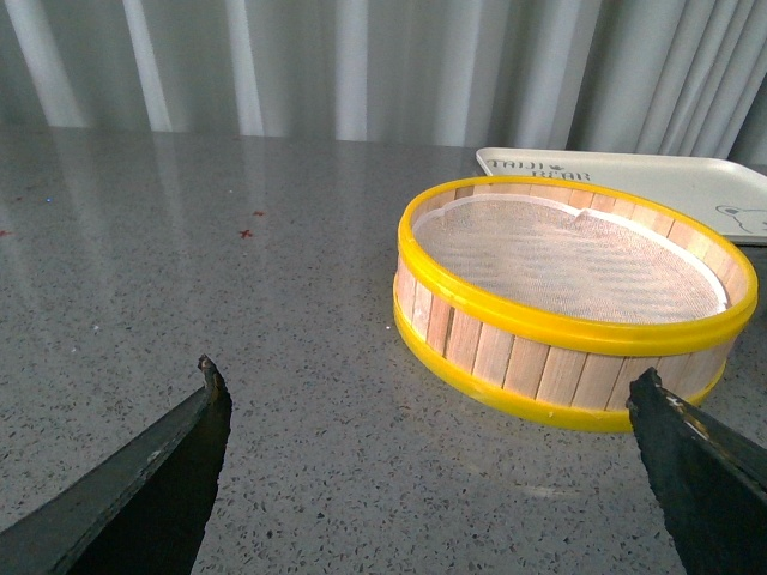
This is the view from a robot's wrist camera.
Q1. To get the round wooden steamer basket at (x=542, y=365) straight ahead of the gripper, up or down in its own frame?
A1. Down.

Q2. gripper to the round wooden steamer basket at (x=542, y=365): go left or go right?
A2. Right.

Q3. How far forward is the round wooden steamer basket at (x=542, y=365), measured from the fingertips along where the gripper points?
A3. Roughly 4.5 in.

